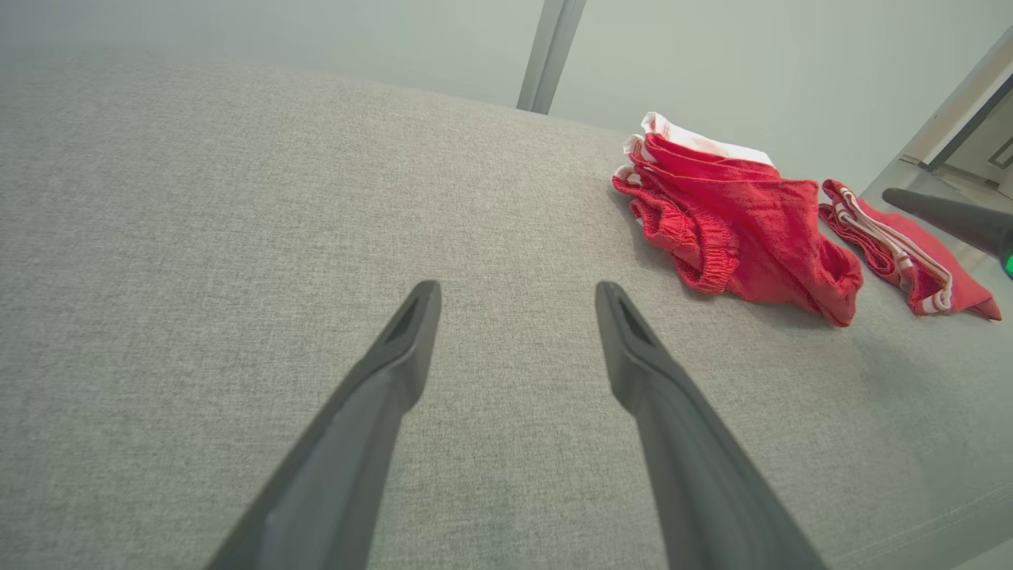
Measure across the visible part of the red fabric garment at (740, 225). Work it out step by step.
Real span: about 18.3 cm
Endpoints: (613, 182), (860, 266)
Apparent span = sqrt((860 - 613)^2 + (266 - 182)^2) = 261 px
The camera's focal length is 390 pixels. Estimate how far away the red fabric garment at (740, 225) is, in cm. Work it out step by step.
Depth = focal length * real span / apparent span = 390 * 18.3 / 261 = 27.3 cm
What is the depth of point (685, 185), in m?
0.27
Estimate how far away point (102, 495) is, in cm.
11.7
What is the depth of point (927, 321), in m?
0.34
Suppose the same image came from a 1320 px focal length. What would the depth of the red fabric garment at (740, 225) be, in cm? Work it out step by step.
Depth = focal length * real span / apparent span = 1320 * 18.3 / 261 = 92.6 cm
